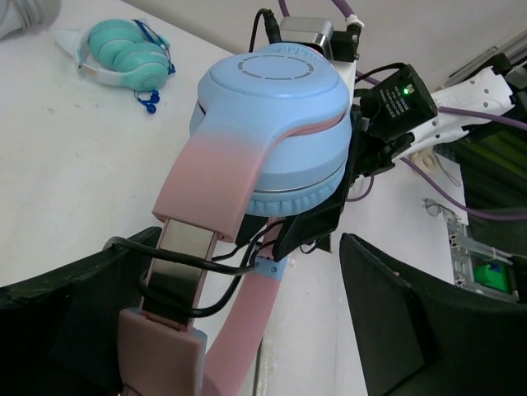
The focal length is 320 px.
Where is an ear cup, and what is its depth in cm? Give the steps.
Location: (112, 36)
Endpoints: (93, 56), (132, 22)
Span in pixels = sqrt((132 - 93)^2 + (56 - 22)^2) = 52 px
True span ≈ 8.5 cm
Depth = focal length * true span / span in pixels = 320 * 8.5 / 52 = 52.3 cm
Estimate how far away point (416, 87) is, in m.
0.29
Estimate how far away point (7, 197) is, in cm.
43.7
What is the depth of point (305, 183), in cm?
16.8
